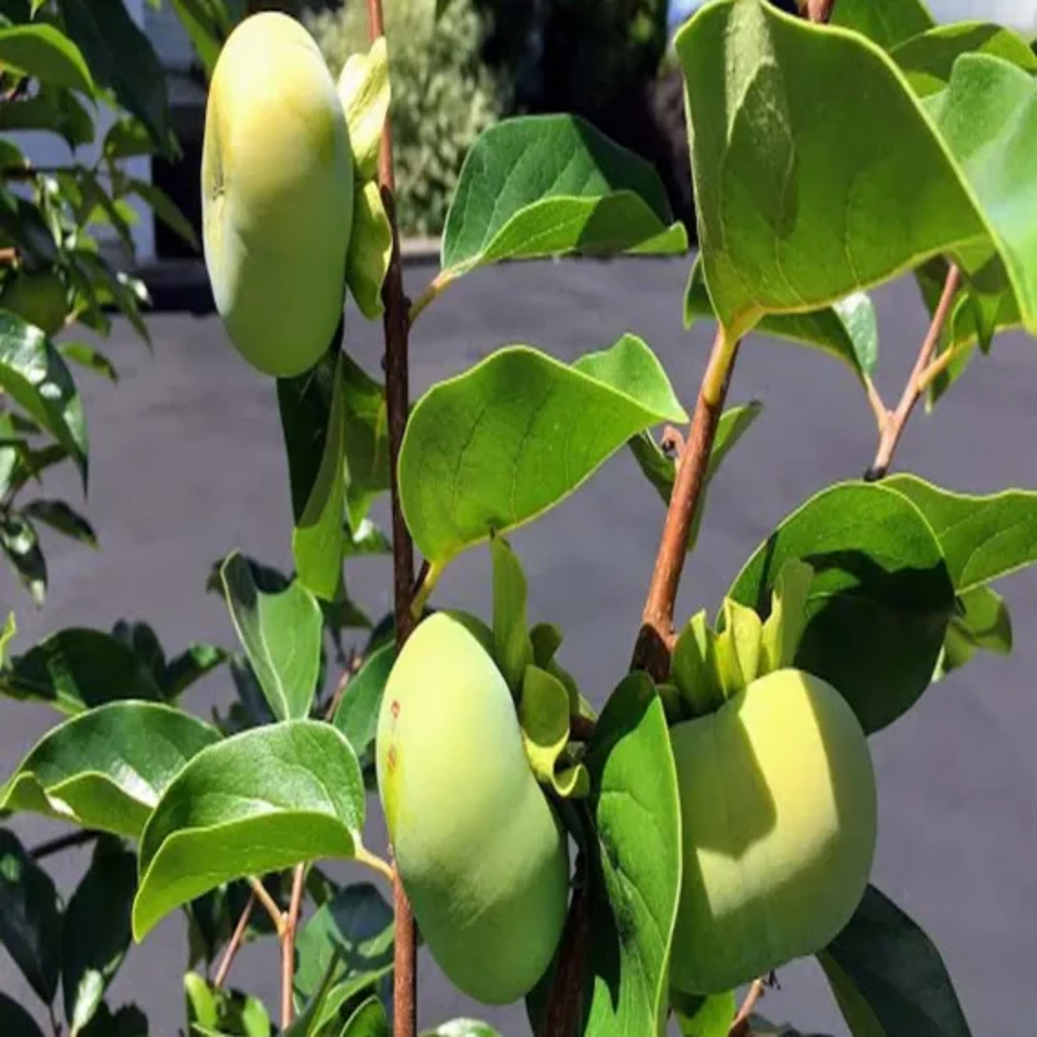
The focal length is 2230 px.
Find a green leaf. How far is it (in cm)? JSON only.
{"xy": [521, 441], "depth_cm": 36.6}
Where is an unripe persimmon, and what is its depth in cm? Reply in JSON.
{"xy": [468, 817], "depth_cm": 35.0}
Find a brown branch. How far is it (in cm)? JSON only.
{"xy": [683, 515], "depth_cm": 37.8}
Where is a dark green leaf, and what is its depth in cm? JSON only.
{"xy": [634, 863], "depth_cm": 35.3}
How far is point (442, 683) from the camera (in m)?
0.358
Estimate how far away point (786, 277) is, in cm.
33.6
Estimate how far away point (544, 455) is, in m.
0.367
